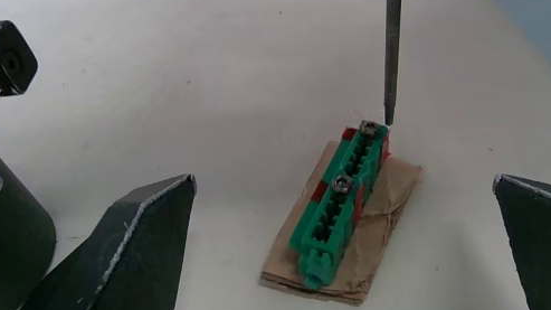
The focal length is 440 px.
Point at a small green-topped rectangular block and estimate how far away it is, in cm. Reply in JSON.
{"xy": [320, 238], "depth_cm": 10.8}
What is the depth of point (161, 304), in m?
0.08
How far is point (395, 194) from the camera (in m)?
0.12
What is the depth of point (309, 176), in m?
0.13
